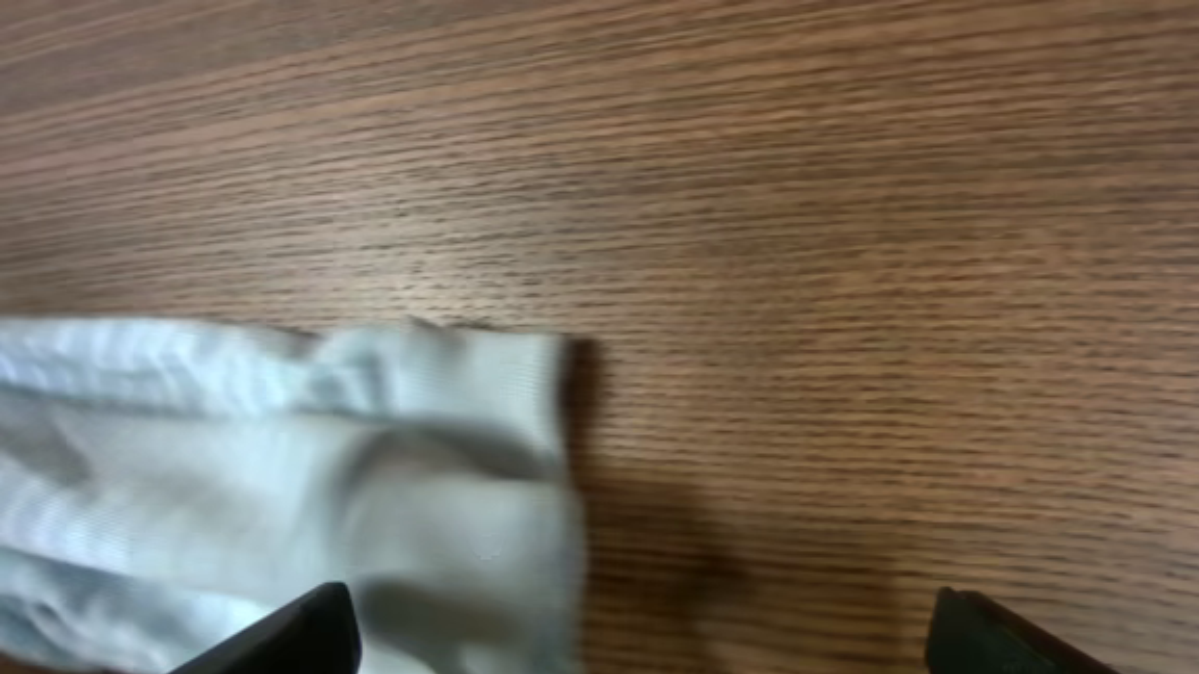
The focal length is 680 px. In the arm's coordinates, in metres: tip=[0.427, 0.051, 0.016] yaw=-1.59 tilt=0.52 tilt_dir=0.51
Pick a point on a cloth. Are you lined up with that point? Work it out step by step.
Cloth: at (242, 464)
Going straight down, the gripper lands at: (703, 568)
Gap right in the picture ≈ -0.106 m
Gap up in the picture ≈ 0.015 m
Picture right, in the arm's axes = (cos(yaw), sin(yaw)) = (cos(-1.59), sin(-1.59)) = (-0.019, -1.000)
Picture up, in the arm's axes = (-sin(yaw), cos(yaw)) = (1.000, -0.019)
Move = gap right × picture right + gap up × picture up = -0.106 × (-0.019, -1.000) + 0.015 × (1.000, -0.019) = (0.017, 0.106) m
Target = tip + move = (0.427, 0.051) + (0.017, 0.106) = (0.444, 0.157) m
Distance to move = √(0.017² + 0.106²) = 0.107 m
Lined up (within 0.02 m)? 0.107 ≥ 0.02, so no
